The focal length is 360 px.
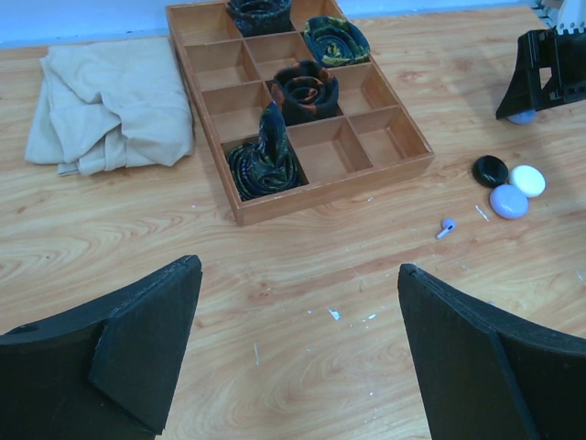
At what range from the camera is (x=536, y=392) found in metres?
0.061

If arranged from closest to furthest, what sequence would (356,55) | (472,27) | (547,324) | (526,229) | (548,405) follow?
(548,405), (547,324), (526,229), (356,55), (472,27)

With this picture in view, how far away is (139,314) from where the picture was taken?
9.5cm

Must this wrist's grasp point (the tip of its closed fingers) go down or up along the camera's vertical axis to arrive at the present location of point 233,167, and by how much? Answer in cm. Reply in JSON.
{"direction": "up", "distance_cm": 8.2}

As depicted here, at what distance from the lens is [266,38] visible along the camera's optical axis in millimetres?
507

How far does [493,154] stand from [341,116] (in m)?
0.251

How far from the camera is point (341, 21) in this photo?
20.56 inches

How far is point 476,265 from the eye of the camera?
444mm

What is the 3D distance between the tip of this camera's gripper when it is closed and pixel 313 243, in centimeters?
27.8

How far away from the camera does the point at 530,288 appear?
440mm

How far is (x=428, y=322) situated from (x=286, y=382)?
0.279 metres

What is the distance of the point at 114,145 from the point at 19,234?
140 mm

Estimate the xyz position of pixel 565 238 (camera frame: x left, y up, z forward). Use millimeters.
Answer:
(-363, -21, 481)

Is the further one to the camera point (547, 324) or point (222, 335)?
point (547, 324)

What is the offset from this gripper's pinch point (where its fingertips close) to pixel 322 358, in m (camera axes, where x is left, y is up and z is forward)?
(-0.026, -0.122, 0.221)

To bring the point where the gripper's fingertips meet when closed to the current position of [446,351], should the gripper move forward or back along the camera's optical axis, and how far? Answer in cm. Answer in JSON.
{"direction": "back", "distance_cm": 5.0}

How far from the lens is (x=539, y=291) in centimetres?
43.9

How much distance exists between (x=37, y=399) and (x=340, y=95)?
21.03 inches

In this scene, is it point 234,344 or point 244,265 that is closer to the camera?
point 234,344

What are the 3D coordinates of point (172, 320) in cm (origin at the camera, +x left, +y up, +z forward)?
(4.2, -3.2, 11.8)

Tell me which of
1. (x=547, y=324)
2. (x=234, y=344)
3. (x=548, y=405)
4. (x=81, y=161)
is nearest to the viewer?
(x=548, y=405)

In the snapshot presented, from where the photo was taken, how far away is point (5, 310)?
0.349m

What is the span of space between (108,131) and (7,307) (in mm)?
204

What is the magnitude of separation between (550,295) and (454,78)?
0.373m

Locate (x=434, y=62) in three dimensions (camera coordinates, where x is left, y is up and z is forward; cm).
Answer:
(-23.3, 27.5, 60.8)

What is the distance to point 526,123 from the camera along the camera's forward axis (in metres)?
0.572

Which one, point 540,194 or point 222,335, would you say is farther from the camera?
point 540,194
